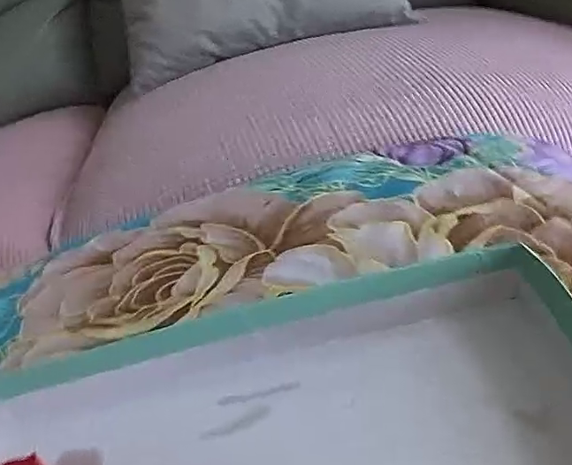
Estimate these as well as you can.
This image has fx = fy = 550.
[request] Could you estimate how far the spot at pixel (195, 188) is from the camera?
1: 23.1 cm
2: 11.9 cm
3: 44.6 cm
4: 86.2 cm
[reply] 3
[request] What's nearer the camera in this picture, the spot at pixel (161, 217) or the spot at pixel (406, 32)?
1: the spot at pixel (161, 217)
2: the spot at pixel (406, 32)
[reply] 1
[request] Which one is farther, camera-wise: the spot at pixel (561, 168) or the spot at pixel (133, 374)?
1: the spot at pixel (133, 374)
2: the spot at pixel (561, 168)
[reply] 2
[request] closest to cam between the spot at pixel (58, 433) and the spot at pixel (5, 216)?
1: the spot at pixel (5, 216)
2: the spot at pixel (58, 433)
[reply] 2
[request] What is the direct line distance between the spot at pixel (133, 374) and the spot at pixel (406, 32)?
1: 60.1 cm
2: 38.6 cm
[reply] 1
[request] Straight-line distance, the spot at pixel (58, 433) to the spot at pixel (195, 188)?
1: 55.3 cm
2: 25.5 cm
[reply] 2
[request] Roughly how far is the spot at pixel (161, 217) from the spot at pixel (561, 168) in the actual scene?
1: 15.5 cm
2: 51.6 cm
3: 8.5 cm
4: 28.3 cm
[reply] 4
